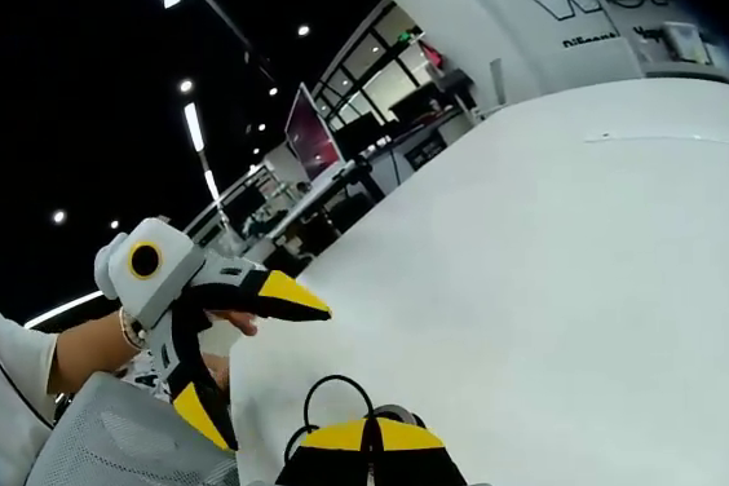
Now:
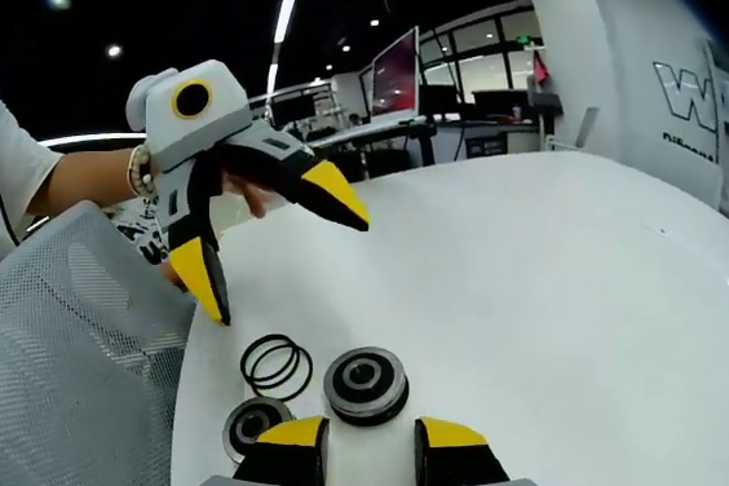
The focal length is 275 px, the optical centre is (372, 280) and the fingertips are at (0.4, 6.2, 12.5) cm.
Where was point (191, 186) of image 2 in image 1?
[175, 337]
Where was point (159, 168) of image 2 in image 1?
[144, 328]
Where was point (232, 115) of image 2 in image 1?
[184, 262]
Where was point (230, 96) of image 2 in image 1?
[175, 246]
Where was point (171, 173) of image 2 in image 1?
[156, 329]
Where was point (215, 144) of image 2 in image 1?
[182, 290]
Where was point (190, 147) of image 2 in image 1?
[162, 302]
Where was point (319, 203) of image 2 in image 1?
[284, 310]
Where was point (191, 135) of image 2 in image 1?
[158, 291]
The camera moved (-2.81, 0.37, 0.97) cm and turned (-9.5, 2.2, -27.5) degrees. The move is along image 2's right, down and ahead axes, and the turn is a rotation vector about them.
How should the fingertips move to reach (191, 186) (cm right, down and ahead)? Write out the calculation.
Match in image 1: (175, 337)
Lens distortion: too large to triangulate
Depth ≈ 14.4 cm
Right of the camera ≈ -11.8 cm
Down from the camera ≈ -6.1 cm
From the fingertips = (right, down, depth) − fingertips = (-11.8, -6.1, 14.4) − (0.4, 6.2, 12.5) = (-12.2, -12.3, 1.9) cm
Between the fingers? no
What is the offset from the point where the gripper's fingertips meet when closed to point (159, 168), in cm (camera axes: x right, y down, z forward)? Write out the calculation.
Match in image 1: (144, 328)
Lens distortion: too large to triangulate
Depth ≈ 13.7 cm
Right of the camera ≈ -14.9 cm
Down from the camera ≈ -7.8 cm
From the fingertips = (right, down, depth) − fingertips = (-14.9, -7.8, 13.7) − (0.4, 6.2, 12.5) = (-15.3, -14.0, 1.2) cm
Between the fingers? no
